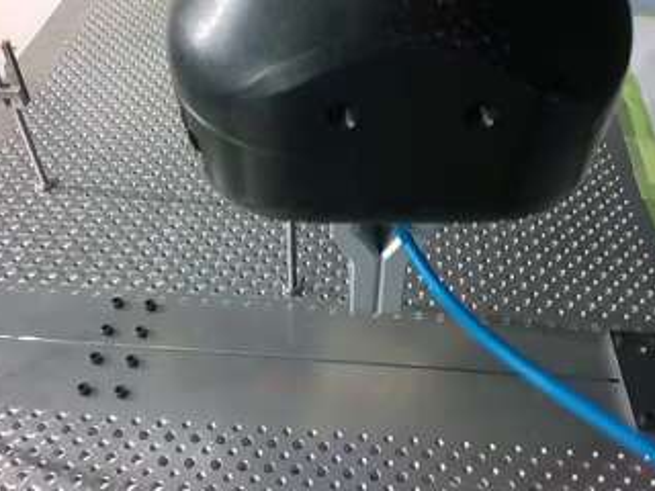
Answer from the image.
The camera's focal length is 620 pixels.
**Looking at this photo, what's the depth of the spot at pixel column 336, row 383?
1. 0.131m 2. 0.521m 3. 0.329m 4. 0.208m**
2

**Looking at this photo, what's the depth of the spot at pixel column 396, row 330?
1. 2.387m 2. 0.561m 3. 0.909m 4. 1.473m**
2

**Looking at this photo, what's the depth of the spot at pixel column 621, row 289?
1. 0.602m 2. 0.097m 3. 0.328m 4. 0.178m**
1

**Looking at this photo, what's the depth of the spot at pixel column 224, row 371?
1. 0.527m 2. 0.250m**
1

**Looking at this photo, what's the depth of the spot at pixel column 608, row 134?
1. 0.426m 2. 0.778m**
2

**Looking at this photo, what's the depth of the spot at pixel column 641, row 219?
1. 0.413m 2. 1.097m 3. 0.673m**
3

